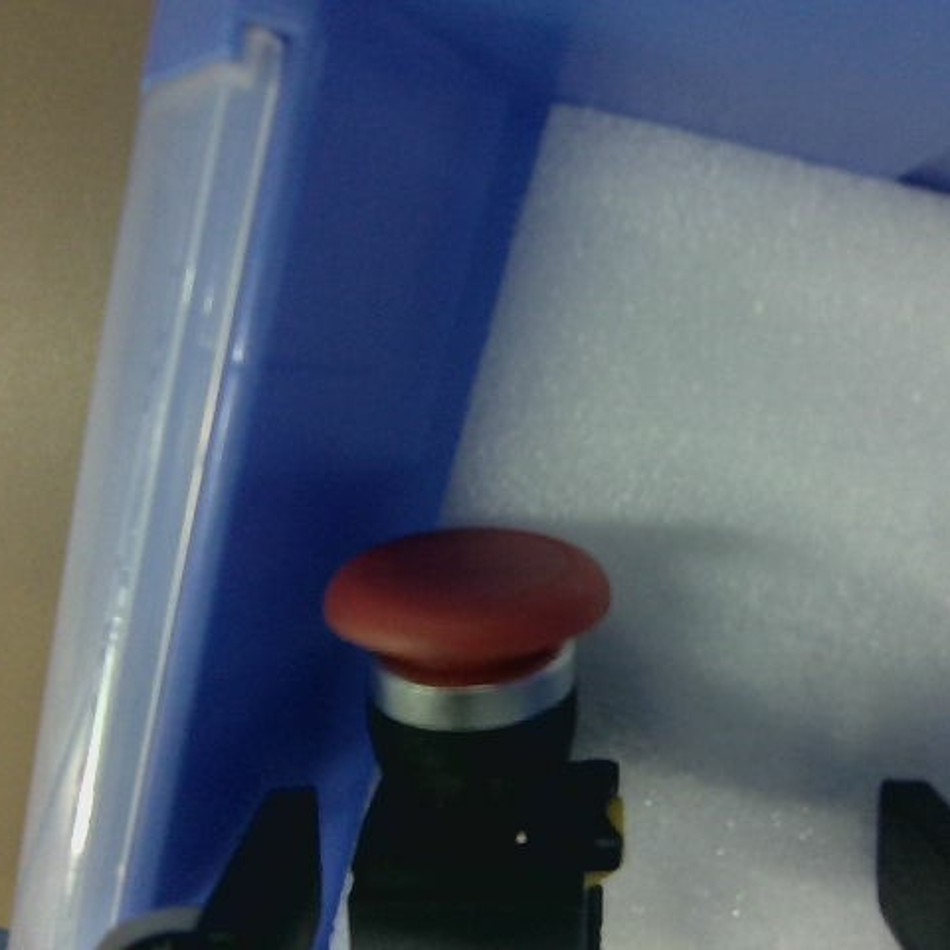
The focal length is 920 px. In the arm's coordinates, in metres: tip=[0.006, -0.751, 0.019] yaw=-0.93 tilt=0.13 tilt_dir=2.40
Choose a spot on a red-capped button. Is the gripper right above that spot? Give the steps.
Red-capped button: pixel (464, 604)
Going straight down, the gripper lands at: (591, 807)
Gap right in the picture ≈ -0.013 m
Gap up in the picture ≈ 0.047 m
Picture right, in the arm's axes = (cos(yaw), sin(yaw)) = (cos(-0.93), sin(-0.93)) = (0.598, -0.802)
Picture up, in the arm's axes = (-sin(yaw), cos(yaw)) = (0.802, 0.598)
Move = gap right × picture right + gap up × picture up = -0.013 × (0.598, -0.802) + 0.047 × (0.802, 0.598) = (0.030, 0.039) m
Target = tip + move = (0.006, -0.751) + (0.030, 0.039) = (0.036, -0.712) m
Length of the move = √(0.030² + 0.039²) = 0.049 m
Lined up (within 0.02 m)? 0.049 ≥ 0.02, so no
